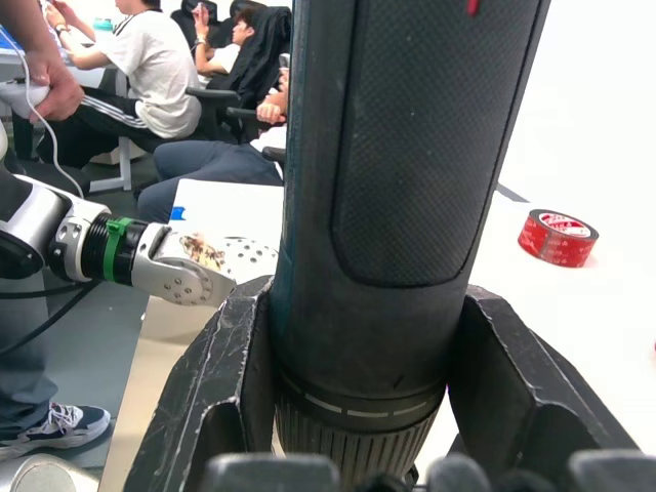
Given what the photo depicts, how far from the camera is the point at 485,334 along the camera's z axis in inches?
2.74

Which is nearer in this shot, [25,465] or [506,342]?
[506,342]

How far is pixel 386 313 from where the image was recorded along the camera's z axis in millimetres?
63

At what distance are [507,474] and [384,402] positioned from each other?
0.02m

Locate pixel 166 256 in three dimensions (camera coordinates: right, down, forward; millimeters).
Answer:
(-125, 9, 311)

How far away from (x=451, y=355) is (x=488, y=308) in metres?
0.01

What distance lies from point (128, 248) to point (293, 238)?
0.29 m

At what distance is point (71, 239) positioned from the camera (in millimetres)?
308

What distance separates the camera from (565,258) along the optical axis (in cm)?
62.4

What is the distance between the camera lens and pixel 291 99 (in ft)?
0.20

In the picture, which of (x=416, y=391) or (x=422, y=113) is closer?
(x=422, y=113)

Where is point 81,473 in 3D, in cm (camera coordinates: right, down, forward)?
(-25.3, 23.4, 41.0)

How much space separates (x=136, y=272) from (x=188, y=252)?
0.04 metres

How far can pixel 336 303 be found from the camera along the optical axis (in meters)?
0.06

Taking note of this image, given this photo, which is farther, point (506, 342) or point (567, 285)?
point (567, 285)

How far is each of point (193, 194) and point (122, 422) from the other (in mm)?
423

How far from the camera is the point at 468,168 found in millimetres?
58

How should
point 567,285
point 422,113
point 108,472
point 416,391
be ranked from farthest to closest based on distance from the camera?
point 567,285
point 108,472
point 416,391
point 422,113

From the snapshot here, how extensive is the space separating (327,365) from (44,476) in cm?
46.3

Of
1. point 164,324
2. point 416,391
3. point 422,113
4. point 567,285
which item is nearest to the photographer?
point 422,113

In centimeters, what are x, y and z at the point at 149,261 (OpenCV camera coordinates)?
(-13.8, 1.3, 31.0)

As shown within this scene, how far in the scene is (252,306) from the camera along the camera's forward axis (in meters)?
0.07

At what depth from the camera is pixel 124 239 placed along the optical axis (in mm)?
315
